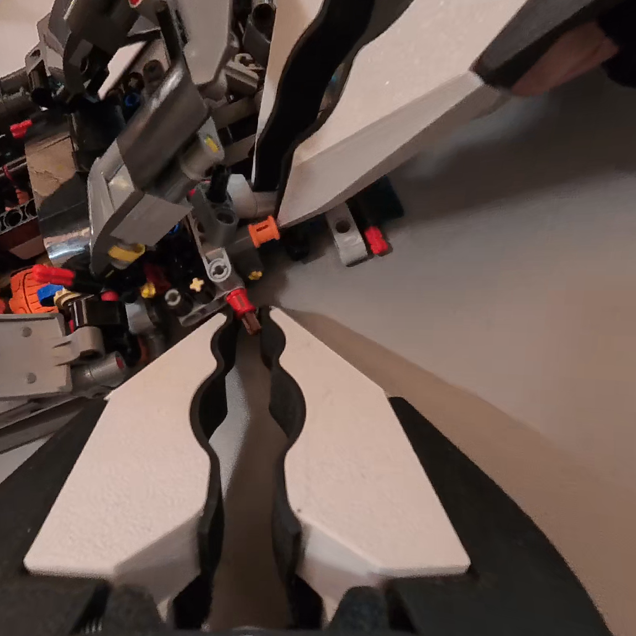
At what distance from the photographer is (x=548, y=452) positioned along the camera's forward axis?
0.13 metres

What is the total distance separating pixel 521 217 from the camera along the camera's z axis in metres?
0.16

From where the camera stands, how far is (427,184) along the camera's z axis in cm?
16.3

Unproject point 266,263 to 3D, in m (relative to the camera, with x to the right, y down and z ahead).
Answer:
(-0.021, -0.019, 0.160)

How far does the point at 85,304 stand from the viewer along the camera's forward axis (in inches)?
4.55

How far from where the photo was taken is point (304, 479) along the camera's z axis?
75 mm

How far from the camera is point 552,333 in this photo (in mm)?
144

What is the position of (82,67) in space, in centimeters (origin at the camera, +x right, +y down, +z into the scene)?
(-6.9, -7.2, 12.6)

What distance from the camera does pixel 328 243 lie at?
16.0cm

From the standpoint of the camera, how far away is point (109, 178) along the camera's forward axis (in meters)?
0.10

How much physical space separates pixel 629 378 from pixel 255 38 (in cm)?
15.2

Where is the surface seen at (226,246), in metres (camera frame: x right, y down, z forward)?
(-0.029, -0.021, 0.134)

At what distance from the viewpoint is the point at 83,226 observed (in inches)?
4.75

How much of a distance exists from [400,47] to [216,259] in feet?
0.22
